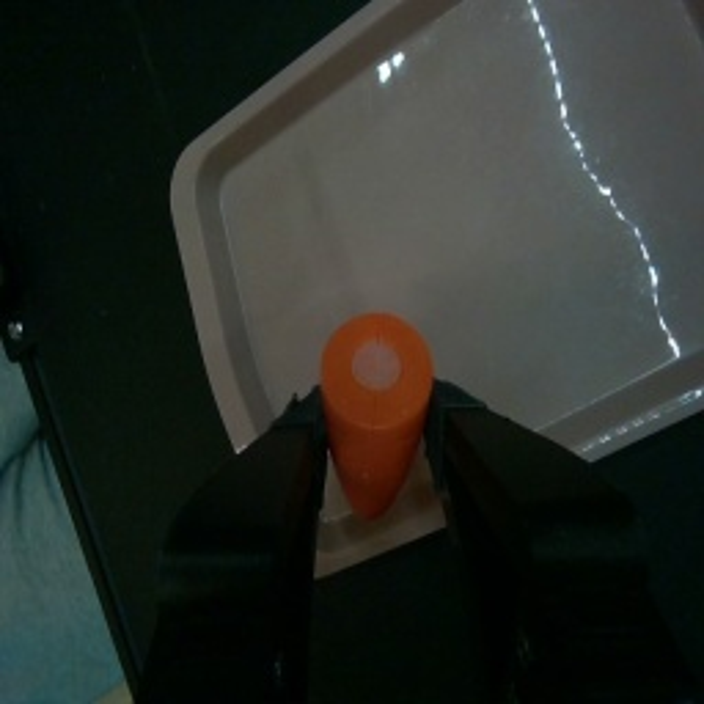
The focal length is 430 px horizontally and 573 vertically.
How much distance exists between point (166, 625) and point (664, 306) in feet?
0.544

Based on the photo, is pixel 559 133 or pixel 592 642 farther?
pixel 559 133

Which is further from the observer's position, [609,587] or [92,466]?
[92,466]

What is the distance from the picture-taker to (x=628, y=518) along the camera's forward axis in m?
0.073

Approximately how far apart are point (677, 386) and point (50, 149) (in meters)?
0.274

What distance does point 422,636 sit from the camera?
0.166 metres

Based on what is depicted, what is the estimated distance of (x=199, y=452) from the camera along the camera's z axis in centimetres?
18.7

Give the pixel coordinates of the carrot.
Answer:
(375,400)

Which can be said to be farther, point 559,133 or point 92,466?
point 92,466

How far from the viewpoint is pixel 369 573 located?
0.170 meters

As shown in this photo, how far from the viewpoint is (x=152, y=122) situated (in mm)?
193

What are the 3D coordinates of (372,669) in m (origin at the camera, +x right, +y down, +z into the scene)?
(0.007, 0.095, 0.170)

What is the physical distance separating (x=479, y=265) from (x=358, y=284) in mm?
46

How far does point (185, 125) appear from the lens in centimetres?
18.9

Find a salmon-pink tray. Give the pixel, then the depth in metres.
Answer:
(496, 221), 0.159 metres

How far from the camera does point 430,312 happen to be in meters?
0.164

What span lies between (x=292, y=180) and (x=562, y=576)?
5.74 inches

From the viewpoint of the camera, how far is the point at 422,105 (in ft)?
0.543

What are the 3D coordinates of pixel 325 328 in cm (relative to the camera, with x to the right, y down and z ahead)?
(-1.1, -0.6, 17.4)
